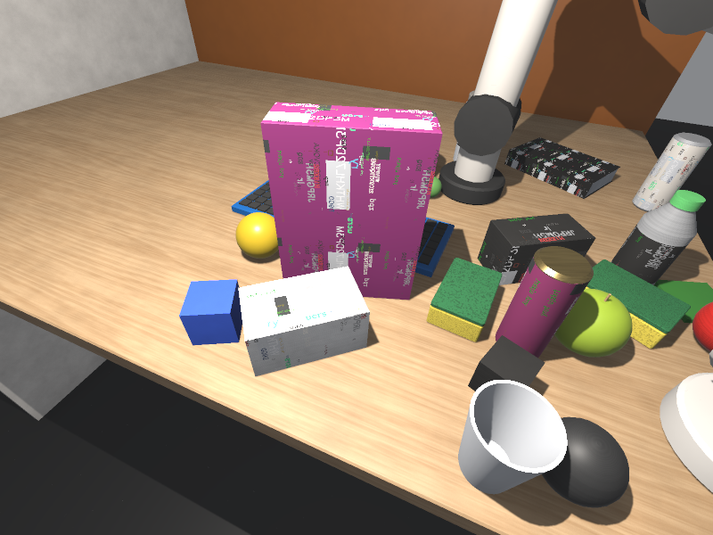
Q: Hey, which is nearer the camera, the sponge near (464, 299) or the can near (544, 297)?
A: can
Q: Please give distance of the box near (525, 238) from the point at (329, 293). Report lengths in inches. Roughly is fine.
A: 11
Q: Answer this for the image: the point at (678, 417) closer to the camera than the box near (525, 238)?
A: Yes.
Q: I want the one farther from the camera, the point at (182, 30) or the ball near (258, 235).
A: point at (182, 30)
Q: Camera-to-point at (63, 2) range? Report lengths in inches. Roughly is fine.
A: 37
